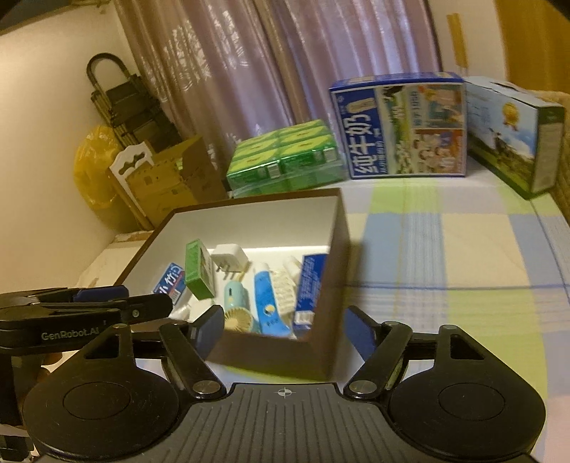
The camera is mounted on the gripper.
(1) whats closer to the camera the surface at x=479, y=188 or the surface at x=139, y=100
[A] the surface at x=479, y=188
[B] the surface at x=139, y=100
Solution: A
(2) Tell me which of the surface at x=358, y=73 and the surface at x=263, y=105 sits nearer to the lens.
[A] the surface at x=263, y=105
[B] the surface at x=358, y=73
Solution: B
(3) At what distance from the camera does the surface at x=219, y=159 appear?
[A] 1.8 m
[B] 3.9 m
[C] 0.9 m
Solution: A
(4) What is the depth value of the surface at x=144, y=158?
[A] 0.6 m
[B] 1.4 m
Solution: B
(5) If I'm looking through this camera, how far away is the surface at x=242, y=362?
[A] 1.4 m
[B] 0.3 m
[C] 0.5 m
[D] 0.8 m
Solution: B
